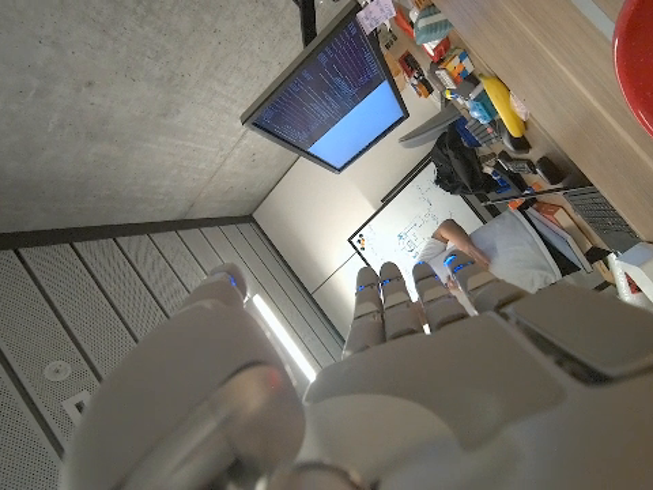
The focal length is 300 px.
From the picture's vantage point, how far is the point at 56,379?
1122 millimetres

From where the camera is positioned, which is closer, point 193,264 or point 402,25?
point 402,25

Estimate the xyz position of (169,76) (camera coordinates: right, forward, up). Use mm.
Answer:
(-634, 1291, 624)

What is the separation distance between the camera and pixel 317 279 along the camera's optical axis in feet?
8.663

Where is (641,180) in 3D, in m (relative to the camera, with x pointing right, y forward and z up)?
(0.399, 0.365, 0.075)

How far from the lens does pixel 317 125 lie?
97.2cm

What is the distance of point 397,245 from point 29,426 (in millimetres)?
1914

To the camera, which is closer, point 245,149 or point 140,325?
point 140,325

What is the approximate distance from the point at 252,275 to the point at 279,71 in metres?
1.264

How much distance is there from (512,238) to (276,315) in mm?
1580

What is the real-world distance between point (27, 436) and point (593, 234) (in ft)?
6.096

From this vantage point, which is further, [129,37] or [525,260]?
[525,260]

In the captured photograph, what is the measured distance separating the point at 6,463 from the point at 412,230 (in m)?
2.037

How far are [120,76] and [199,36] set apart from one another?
0.327m

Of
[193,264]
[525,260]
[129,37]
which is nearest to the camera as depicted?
[129,37]

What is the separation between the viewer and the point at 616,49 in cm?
19.3

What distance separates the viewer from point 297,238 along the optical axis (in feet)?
8.807

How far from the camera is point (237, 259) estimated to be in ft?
7.483

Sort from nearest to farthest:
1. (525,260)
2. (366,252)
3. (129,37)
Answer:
(129,37)
(525,260)
(366,252)

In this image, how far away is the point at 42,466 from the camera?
3.142 ft

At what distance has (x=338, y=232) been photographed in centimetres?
253.1

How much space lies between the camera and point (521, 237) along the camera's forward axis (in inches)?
47.82

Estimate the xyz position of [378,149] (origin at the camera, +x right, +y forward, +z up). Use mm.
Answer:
(409, 2334, 673)
